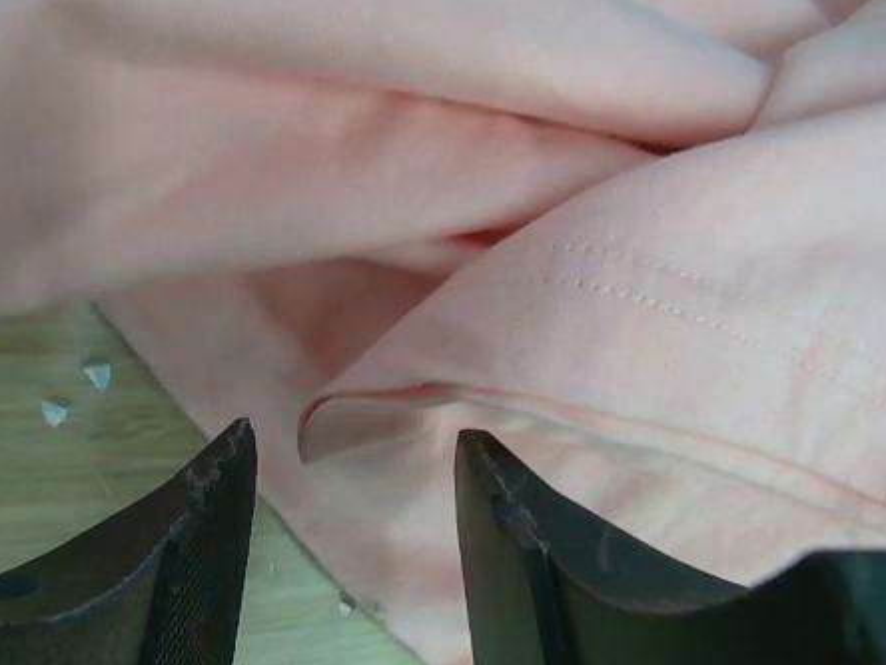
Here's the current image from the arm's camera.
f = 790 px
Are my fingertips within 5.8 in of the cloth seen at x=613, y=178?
Yep
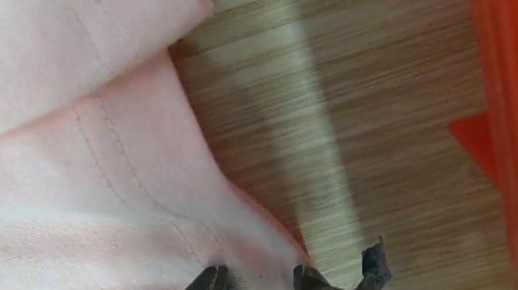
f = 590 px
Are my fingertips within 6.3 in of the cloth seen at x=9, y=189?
Yep
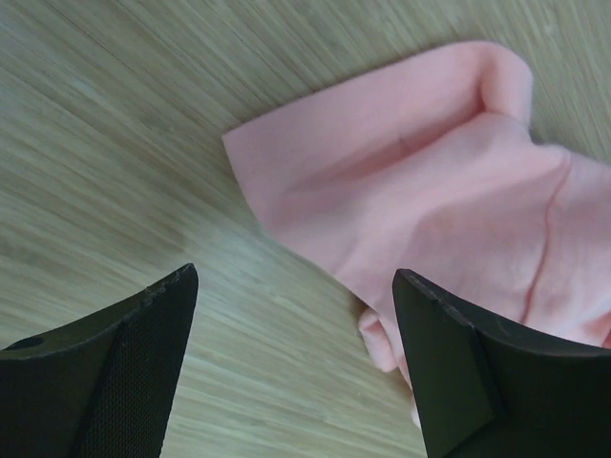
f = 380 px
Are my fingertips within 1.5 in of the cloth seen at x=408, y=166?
Nope
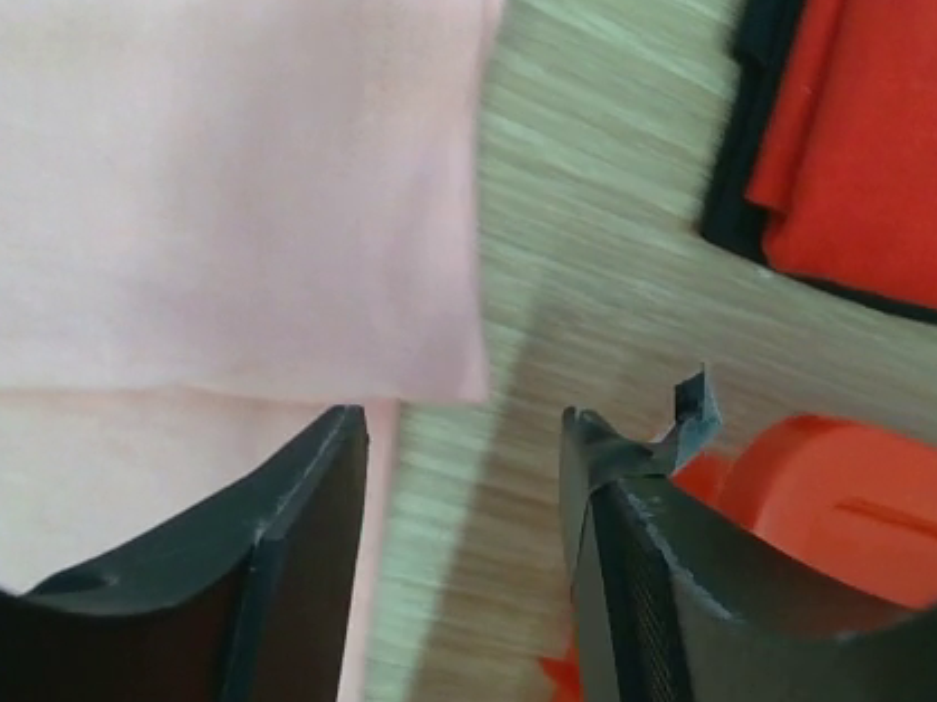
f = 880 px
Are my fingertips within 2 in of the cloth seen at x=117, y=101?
Nope
